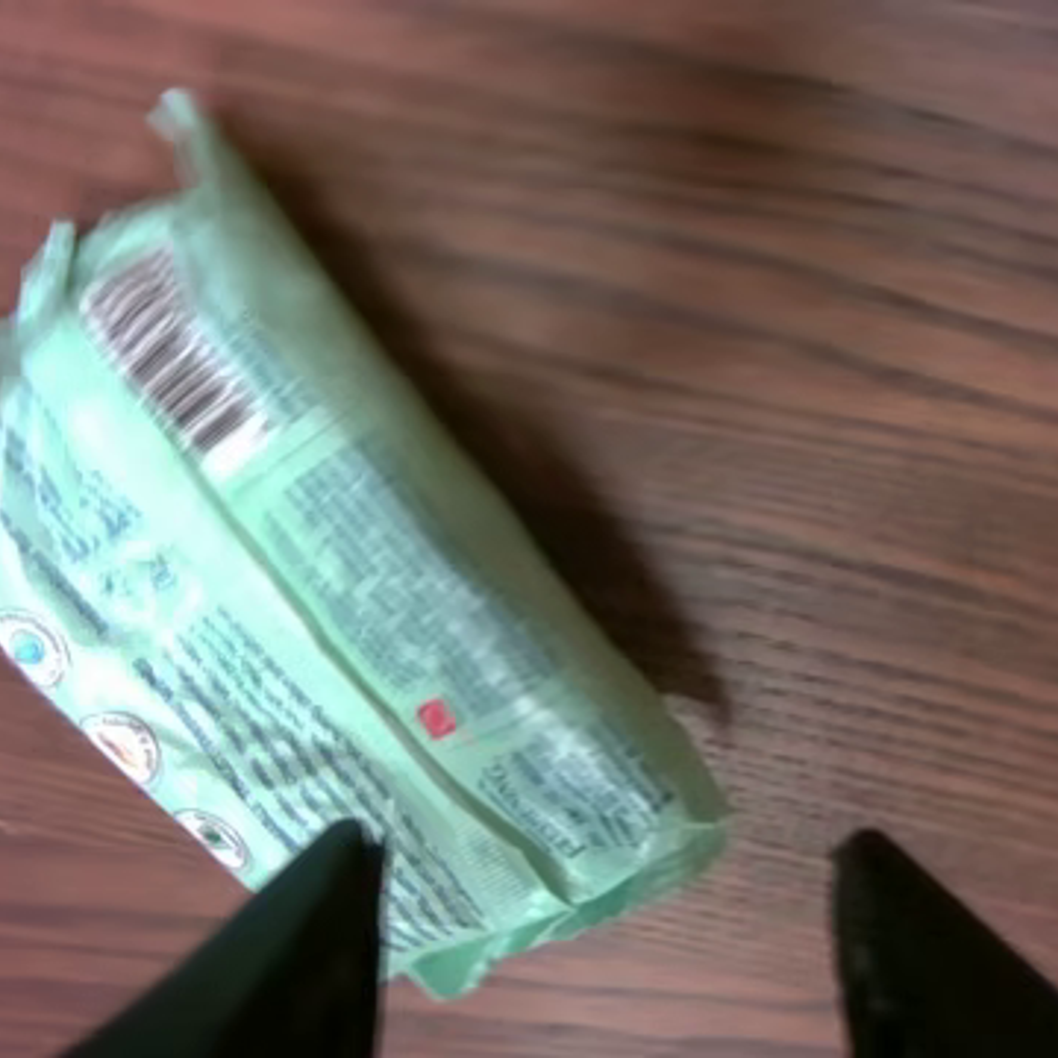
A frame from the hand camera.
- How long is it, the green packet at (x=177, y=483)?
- The longest side of the green packet at (x=177, y=483) is approximately 11.3 cm.
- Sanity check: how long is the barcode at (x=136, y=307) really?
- End to end, the barcode at (x=136, y=307) spans about 2.4 cm.
